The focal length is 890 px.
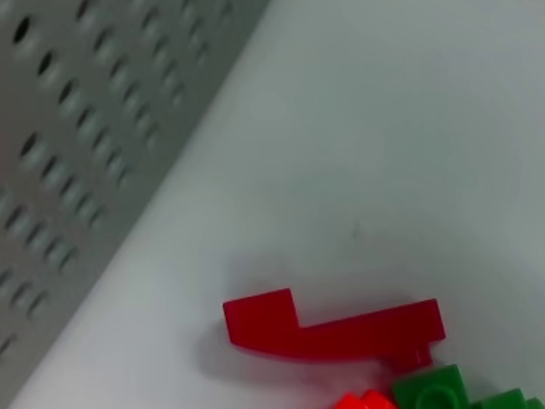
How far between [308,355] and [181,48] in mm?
72

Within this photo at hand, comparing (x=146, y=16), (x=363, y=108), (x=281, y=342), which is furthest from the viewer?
(x=363, y=108)

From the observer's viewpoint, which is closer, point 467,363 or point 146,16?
point 146,16

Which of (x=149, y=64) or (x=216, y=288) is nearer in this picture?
(x=149, y=64)

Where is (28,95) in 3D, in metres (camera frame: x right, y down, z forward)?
(-0.035, -0.016, 0.129)

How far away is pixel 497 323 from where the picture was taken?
207 millimetres

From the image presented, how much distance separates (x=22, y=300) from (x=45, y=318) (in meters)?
0.017

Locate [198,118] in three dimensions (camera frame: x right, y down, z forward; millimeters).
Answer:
(-18, -21, 212)

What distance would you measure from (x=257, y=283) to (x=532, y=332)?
0.214 ft

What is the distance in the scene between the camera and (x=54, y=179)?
152 millimetres

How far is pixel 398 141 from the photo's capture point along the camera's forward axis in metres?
0.219

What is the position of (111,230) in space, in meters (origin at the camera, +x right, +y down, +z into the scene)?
(-0.035, 0.006, 0.192)

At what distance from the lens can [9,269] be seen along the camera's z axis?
0.502 feet

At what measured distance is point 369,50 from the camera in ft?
0.741

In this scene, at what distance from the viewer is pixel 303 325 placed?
0.209 meters

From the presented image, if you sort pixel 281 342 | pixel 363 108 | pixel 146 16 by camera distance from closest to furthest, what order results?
pixel 146 16
pixel 281 342
pixel 363 108

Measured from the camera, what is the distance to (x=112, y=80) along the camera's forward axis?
0.155 metres

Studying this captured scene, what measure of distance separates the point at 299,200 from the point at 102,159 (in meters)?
0.065

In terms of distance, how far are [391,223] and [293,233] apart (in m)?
0.024

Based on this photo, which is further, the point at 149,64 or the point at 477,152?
the point at 477,152

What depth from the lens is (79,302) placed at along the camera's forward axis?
0.199 m

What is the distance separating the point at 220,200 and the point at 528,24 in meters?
0.089

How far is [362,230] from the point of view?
21.4 cm
